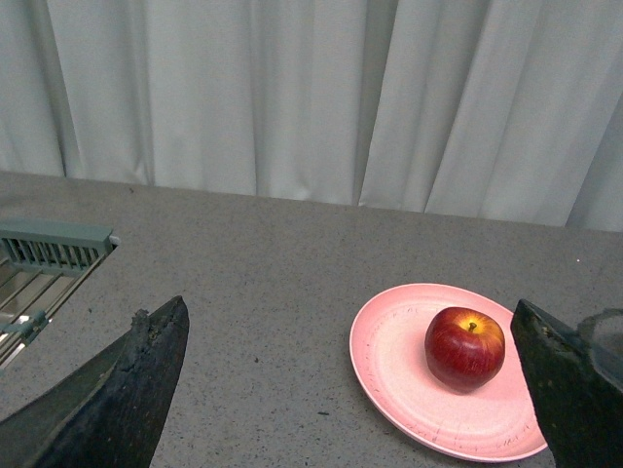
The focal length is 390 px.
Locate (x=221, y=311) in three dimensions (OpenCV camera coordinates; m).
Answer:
(-0.114, 0.091, 0.494)

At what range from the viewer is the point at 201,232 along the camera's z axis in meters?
0.641

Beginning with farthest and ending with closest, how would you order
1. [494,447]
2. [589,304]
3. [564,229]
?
[564,229], [589,304], [494,447]

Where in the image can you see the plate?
(398, 370)

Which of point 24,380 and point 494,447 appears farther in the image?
point 24,380

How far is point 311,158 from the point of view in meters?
0.708

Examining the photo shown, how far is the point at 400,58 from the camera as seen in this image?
0.592m

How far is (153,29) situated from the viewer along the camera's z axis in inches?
24.19

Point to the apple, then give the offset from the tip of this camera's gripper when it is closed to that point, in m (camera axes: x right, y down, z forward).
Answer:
[463, 347], offset (0.137, 0.085, 0.272)

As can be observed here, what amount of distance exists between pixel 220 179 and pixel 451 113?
43.2cm

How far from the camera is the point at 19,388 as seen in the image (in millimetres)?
390

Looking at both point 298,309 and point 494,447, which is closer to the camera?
point 494,447

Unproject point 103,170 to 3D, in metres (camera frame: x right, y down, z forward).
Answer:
(-0.411, -0.138, 0.766)

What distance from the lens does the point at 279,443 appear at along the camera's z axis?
35.7 centimetres

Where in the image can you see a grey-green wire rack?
(48, 253)

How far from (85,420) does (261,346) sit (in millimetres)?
400

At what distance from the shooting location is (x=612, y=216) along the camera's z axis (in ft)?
2.380

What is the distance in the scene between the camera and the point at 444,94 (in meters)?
0.630

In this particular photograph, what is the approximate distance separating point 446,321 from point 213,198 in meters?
0.496

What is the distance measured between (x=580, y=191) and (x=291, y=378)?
0.644m
